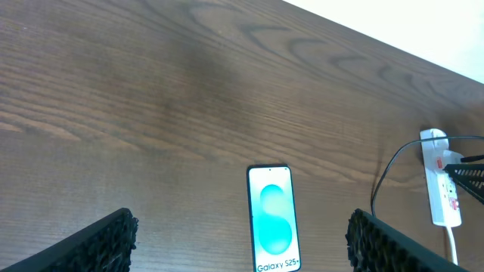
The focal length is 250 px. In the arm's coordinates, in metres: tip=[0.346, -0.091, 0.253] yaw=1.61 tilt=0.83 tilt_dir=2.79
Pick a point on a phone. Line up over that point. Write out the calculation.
Phone: at (276, 255)
Going straight down, the gripper lands at: (166, 212)
Offset right in the image ≈ 0.160 m
Offset up in the image ≈ -0.059 m
Image right, in the arm's axes = (cos(yaw), sin(yaw)) = (cos(1.61), sin(1.61)) = (-0.039, 0.999)
Image up, in the arm's axes = (-sin(yaw), cos(yaw)) = (-0.999, -0.039)
Move = offset right × image right + offset up × image up = 0.160 × (-0.039, 0.999) + (-0.059) × (-0.999, -0.039) = (0.053, 0.162) m
Target = tip + move = (0.346, -0.091) + (0.053, 0.162) = (0.399, 0.071) m
Distance to move = √(0.053² + 0.162²) = 0.170 m
Lined up to begin with (within 0.02 m)? 0.170 ≥ 0.02, so no
